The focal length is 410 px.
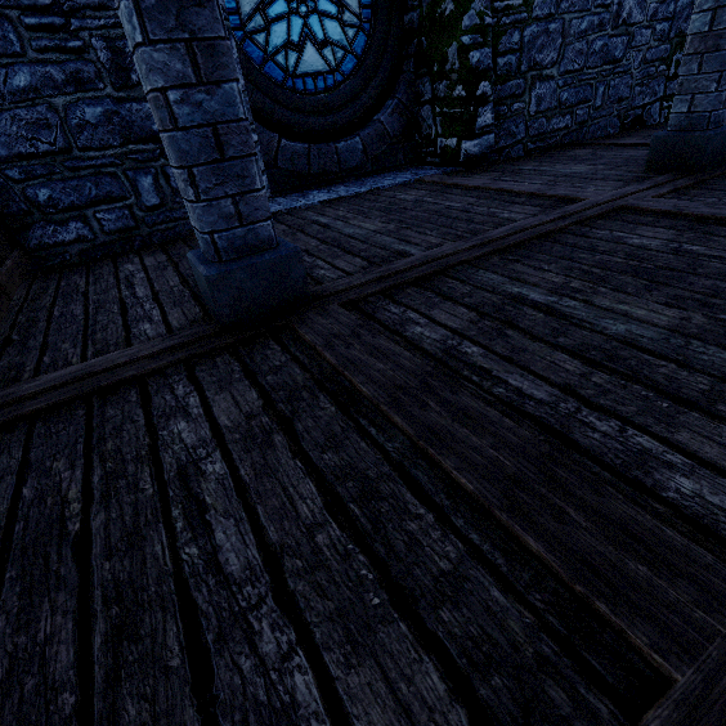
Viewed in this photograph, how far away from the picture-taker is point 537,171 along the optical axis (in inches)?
203

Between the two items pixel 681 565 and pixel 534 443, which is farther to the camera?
pixel 534 443

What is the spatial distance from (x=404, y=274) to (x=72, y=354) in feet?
6.59

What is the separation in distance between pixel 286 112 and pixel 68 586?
5.88m

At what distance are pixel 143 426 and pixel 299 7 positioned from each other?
5844 mm

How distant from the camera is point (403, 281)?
2619mm

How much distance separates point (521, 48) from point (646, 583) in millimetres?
6959

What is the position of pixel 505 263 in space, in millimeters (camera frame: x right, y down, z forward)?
(947, -661, 2724)

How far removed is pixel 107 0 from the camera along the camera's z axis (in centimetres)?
358

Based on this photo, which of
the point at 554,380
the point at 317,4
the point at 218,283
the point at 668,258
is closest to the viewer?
the point at 554,380

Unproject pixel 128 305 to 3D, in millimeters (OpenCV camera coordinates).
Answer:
(-1639, -398, 2926)

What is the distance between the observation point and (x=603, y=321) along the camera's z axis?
6.35ft

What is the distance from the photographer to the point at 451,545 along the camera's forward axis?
42.4 inches

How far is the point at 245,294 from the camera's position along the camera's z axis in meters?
2.24

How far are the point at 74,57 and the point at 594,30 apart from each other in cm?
685

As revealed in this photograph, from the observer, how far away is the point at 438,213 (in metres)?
4.03

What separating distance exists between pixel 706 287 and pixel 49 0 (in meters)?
5.15

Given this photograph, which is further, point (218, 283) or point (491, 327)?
point (218, 283)

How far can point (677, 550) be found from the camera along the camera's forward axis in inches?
37.3

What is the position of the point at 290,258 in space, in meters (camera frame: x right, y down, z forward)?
(-0.40, -0.58, 2.29)

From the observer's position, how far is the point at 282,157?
18.2ft

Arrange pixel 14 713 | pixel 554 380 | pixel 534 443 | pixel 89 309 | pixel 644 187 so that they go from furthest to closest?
pixel 644 187 > pixel 89 309 > pixel 554 380 > pixel 534 443 > pixel 14 713

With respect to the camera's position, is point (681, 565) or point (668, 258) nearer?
point (681, 565)
